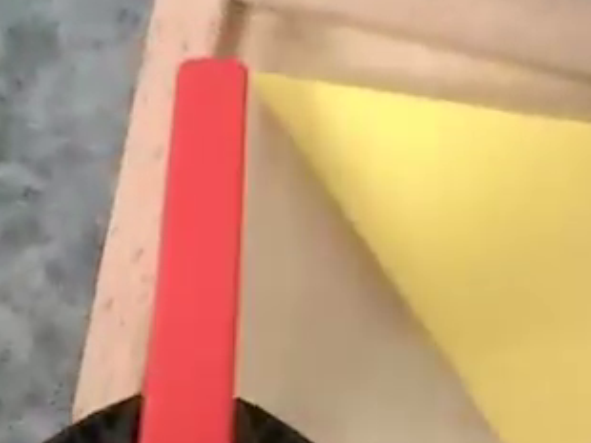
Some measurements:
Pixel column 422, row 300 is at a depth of 12 centimeters.
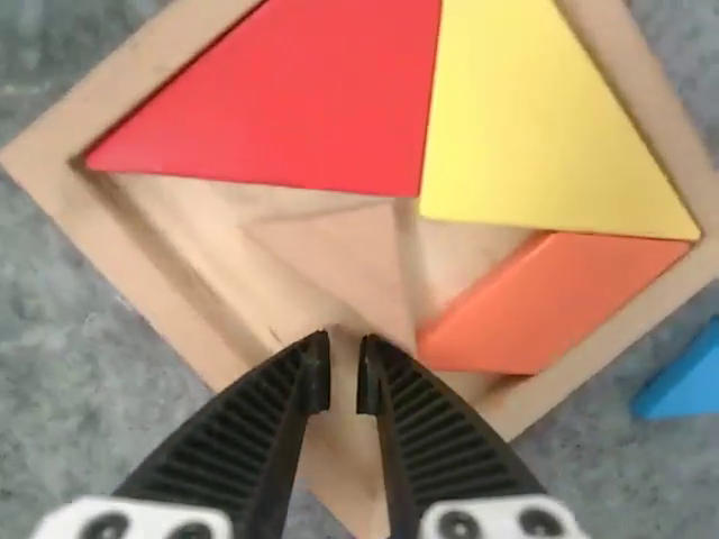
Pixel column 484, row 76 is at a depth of 11 centimeters.
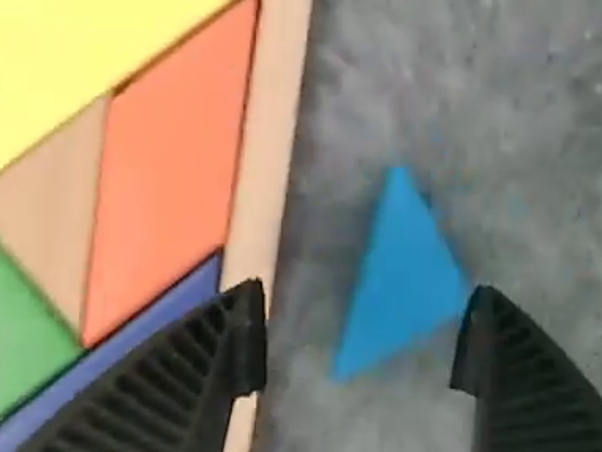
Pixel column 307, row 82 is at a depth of 15 centimeters.
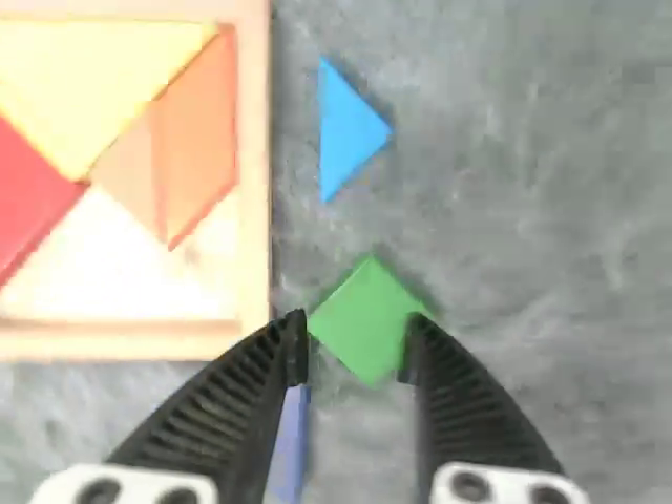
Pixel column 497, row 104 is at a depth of 17 centimeters.
